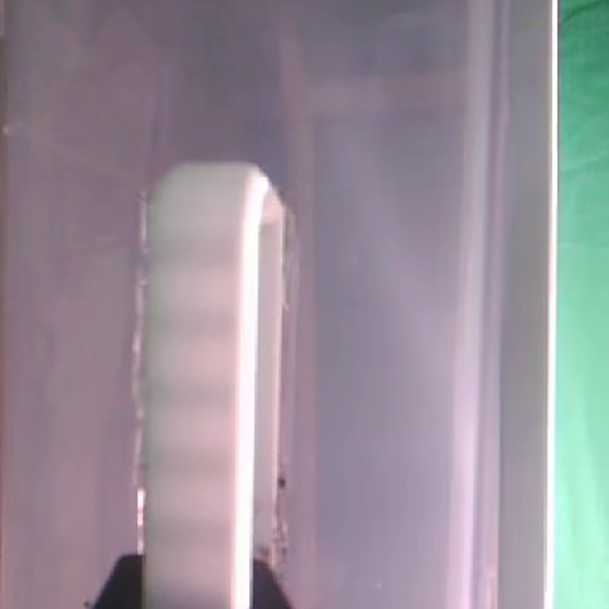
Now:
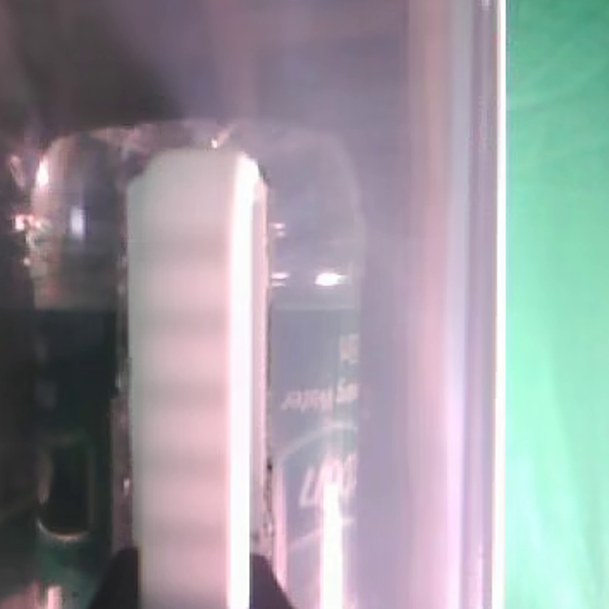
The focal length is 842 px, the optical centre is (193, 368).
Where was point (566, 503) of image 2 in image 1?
[599, 534]
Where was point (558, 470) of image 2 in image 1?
[591, 504]
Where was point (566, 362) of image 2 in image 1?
[599, 404]
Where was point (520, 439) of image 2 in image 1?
[556, 475]
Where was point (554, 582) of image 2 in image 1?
[589, 608]
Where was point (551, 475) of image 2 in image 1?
[585, 509]
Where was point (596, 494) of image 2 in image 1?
out of view
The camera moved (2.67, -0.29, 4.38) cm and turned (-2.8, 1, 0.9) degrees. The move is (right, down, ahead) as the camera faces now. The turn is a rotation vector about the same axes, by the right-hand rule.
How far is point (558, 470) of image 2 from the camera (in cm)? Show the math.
Same point in image 1: (591, 504)
Lens distortion: small
With the camera's turn undone = (591, 504) rotated by (2.8, -1, -0.9) degrees = (572, 455)
Parallax in y = 455 - 470 = -15 px
Pixels from centre = 455 - 368 = 87 px
Depth = (focal length × move down - pixels from centre × move ahead) / parallax = (842 × (-0.29) - 87 × 4.38) / (-15) = (-244.18 - 381.06) / (-15) = -625.24 / (-15) = 41.7 cm
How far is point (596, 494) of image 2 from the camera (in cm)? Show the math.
Same point in image 1: out of view, so can't triangulate
Depth by eye ≈ 41.7 cm
